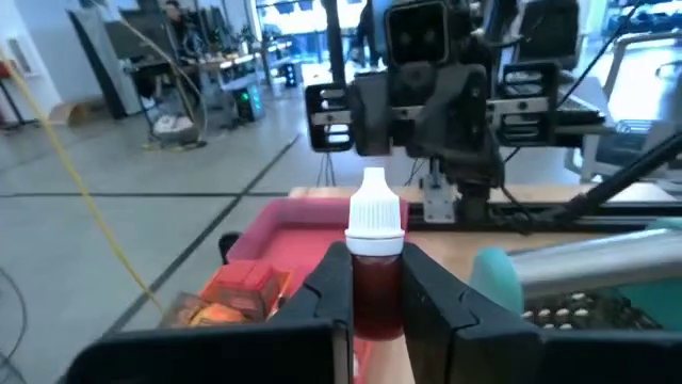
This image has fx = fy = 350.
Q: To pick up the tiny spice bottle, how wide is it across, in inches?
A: around 0.5 in
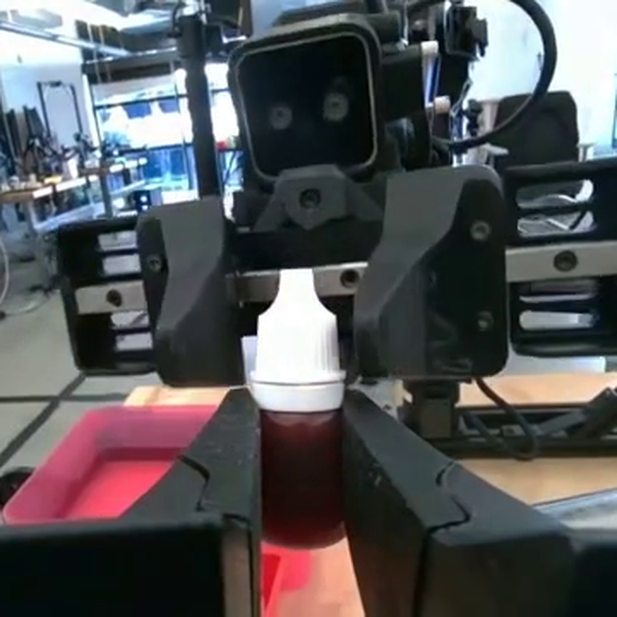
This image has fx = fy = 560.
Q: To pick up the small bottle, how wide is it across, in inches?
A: around 0.5 in
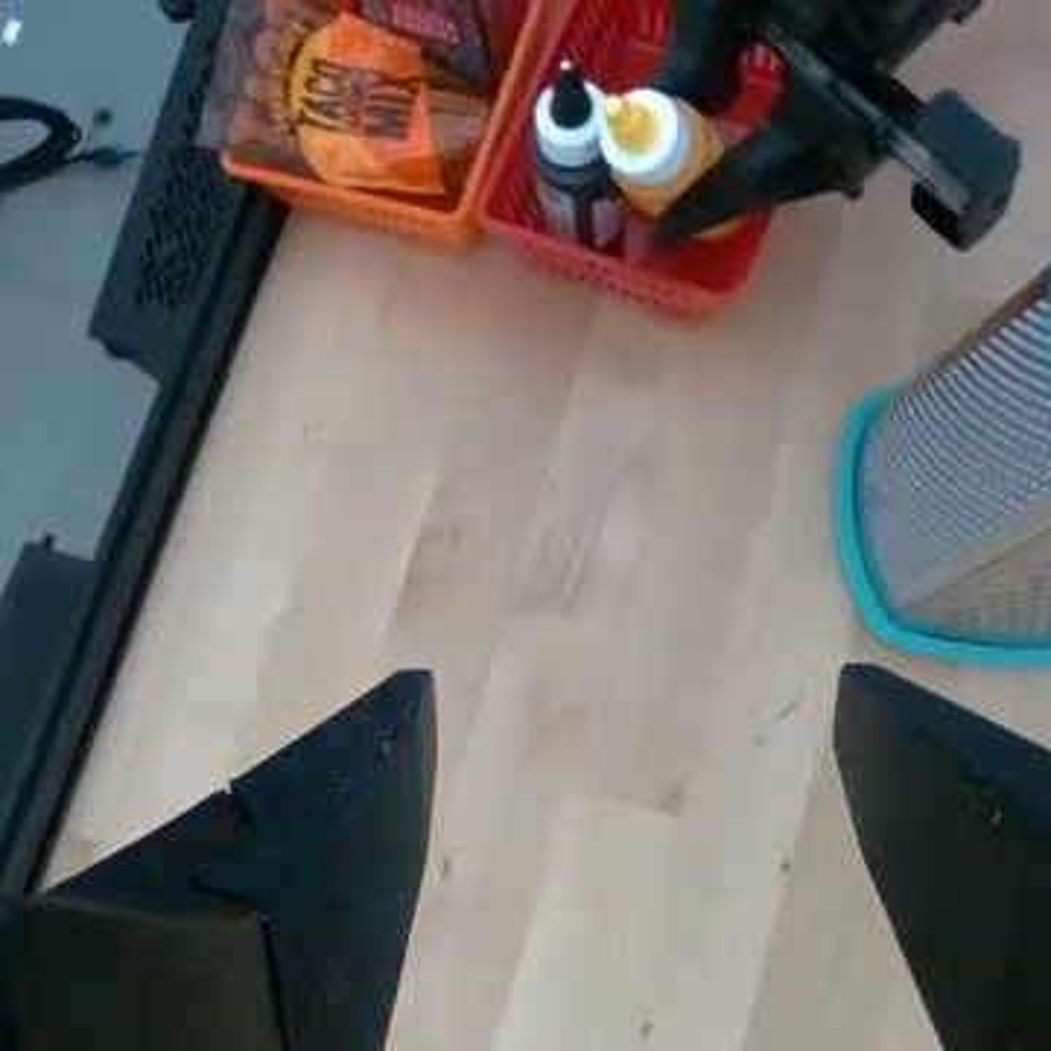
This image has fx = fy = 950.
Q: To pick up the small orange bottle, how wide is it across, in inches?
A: around 1.6 in
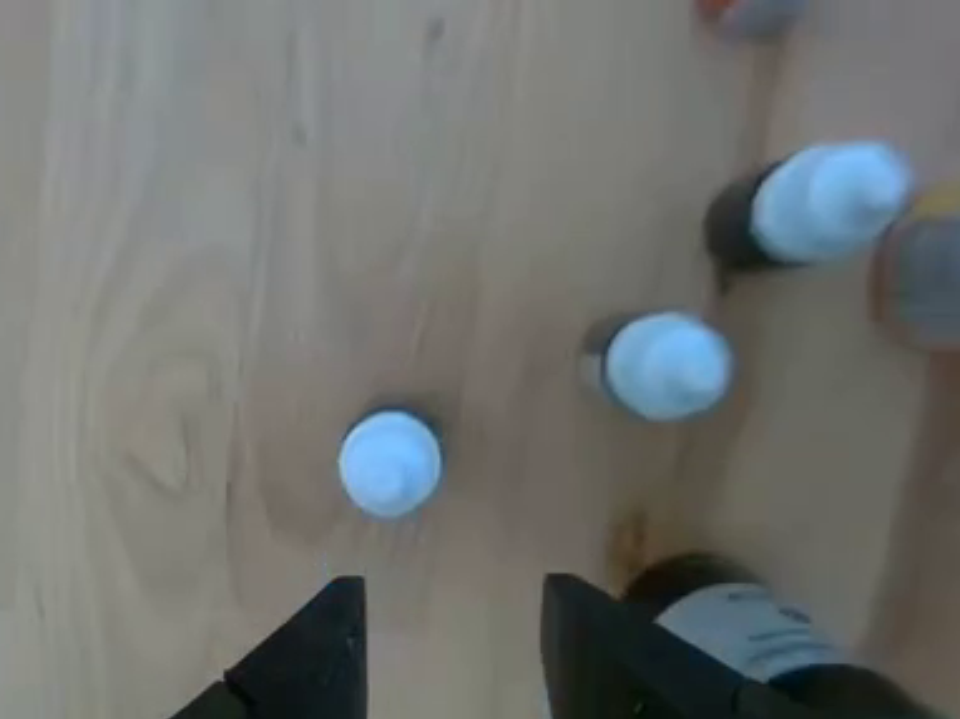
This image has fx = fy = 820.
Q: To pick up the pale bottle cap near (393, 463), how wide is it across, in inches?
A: around 0.7 in
